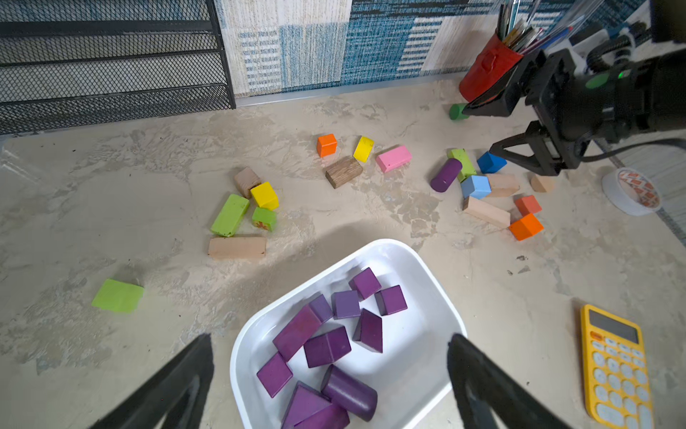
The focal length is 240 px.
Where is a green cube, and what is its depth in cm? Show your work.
Position in the image: (458, 154)
Endpoints: (455, 149), (468, 176)
Span in the image = √((468 - 455)² + (176 - 149)²) = 30 px
Physical span ≈ 5.5 cm
Distance = focal length × physical span / span in the image = 240 × 5.5 / 30 = 44.0 cm
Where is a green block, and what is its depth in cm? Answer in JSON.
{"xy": [118, 297], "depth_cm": 27.4}
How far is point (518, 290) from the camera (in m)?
0.371
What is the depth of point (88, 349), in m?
0.276
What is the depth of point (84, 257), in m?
0.314
